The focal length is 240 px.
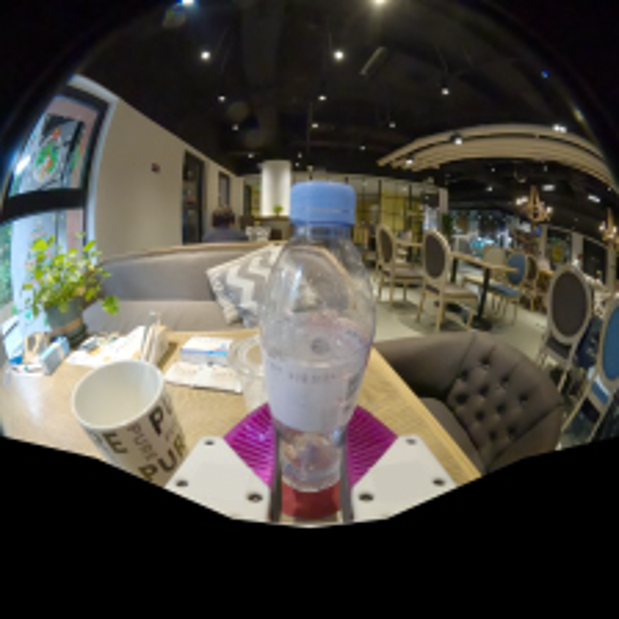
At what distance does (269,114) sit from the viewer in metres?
3.107

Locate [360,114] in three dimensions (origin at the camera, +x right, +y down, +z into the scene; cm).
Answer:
(83.9, -327.6, 301.4)

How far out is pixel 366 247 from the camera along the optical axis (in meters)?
6.212

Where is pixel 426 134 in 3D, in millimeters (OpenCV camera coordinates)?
(2177, -3271, 3206)

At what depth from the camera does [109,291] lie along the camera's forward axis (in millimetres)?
1213

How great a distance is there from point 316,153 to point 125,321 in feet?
18.616

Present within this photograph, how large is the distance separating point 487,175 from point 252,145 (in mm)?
5377

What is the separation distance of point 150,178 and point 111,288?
63.73 inches

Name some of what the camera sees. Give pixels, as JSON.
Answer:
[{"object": "tabletop", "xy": [56, 410]}, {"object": "clear plastic bottle", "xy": [313, 346]}]

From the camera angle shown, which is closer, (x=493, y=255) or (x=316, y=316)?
(x=316, y=316)

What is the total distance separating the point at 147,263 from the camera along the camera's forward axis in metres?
1.249

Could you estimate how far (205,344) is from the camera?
416 millimetres

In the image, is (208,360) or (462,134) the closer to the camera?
(208,360)

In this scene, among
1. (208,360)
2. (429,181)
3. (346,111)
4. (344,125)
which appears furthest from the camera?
(429,181)

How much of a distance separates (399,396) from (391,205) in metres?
6.570

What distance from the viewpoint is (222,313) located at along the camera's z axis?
3.861ft

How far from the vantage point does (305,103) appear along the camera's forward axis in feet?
9.013

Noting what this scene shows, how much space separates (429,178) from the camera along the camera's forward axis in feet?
16.883
